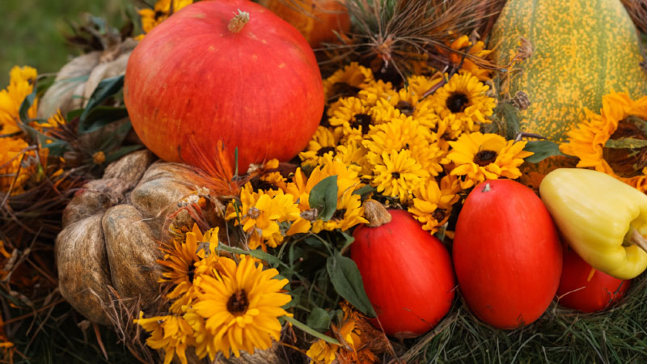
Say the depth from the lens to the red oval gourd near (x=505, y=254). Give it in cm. Its depth is about 76.0 centimeters.
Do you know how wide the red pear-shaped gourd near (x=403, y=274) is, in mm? I'd put it at 89 millimeters.
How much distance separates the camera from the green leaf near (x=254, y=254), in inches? The green leaf near (x=254, y=254) sits about 28.8 inches away.
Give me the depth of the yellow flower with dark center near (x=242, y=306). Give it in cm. Approximately 69.7 centimeters.
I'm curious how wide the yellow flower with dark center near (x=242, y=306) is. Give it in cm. Best guess: 8.6 centimeters.
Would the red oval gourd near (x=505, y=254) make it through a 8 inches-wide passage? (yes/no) yes
